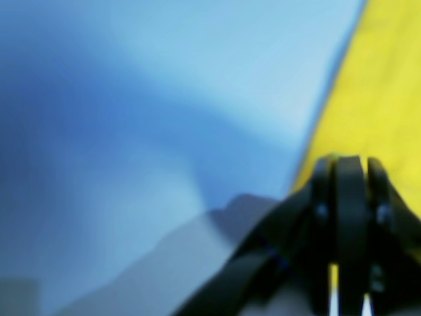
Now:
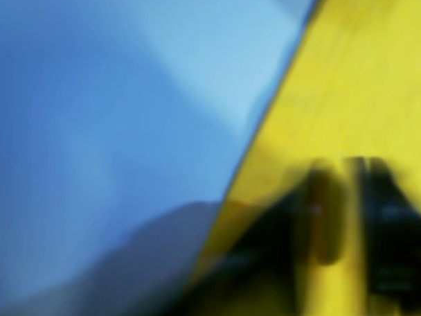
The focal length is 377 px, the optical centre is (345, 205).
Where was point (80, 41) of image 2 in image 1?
out of view
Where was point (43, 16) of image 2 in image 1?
out of view
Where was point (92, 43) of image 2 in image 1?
out of view
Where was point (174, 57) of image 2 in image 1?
out of view
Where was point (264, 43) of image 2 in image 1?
out of view
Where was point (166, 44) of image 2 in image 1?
out of view
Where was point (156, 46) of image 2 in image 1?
out of view
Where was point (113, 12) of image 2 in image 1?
out of view
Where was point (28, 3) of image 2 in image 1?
out of view
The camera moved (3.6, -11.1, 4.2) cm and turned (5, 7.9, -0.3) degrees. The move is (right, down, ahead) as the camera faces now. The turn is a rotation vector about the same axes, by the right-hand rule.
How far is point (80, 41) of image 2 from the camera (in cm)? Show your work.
Match in image 1: out of view, so can't triangulate
Estimated depth ≈ 15.3 cm
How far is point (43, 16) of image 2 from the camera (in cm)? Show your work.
Match in image 1: out of view, so can't triangulate
Estimated depth ≈ 15.0 cm
